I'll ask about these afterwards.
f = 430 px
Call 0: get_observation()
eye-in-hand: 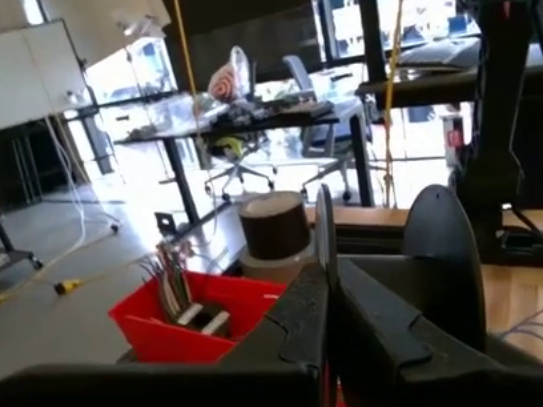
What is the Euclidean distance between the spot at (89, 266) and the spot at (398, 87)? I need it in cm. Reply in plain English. roughly 256 cm
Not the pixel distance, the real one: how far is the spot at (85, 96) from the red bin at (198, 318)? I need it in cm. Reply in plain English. It's about 395 cm.
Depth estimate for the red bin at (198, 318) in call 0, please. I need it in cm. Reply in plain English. The camera is 51 cm from the red bin at (198, 318) in call 0.
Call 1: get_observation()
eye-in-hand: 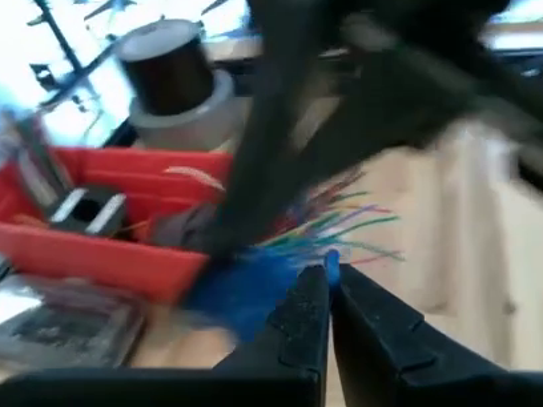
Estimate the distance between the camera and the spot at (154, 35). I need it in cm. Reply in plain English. Roughly 51 cm from the viewpoint.
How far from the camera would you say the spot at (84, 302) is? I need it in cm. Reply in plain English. About 37 cm.
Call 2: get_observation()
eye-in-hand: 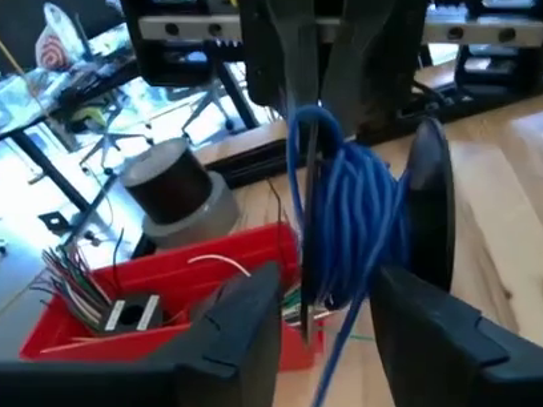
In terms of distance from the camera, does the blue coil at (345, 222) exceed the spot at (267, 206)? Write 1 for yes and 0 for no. 0
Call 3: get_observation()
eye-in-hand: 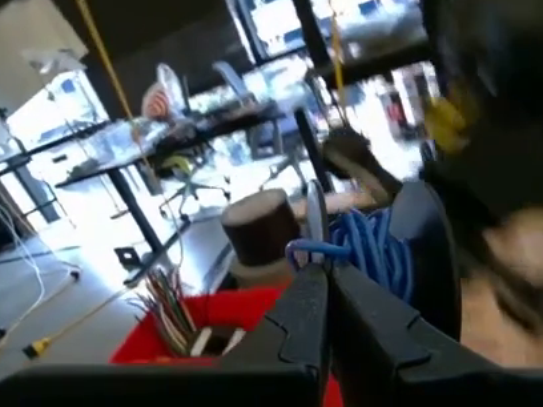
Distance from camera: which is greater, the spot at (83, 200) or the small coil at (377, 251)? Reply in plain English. Looks like the spot at (83, 200).
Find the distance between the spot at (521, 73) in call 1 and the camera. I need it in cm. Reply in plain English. The depth is 11 cm.
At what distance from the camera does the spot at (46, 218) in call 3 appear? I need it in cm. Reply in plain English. Maybe 409 cm.
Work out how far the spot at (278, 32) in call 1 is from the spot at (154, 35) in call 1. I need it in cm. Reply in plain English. It comes to 44 cm.
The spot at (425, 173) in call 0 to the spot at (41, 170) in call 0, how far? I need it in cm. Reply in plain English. That's roughly 361 cm.
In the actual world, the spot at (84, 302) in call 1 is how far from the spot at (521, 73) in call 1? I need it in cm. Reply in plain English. It comes to 36 cm.
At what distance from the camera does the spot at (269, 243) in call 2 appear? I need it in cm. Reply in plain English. Roughly 41 cm from the viewpoint.
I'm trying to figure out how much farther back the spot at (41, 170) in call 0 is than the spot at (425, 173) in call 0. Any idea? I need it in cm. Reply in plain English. Looks like 115 cm.
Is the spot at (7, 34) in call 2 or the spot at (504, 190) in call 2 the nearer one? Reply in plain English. The spot at (504, 190) in call 2 is in front.
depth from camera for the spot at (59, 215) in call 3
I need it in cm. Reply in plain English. Depth: 415 cm.
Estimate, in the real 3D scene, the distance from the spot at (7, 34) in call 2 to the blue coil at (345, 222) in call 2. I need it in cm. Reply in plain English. ~379 cm
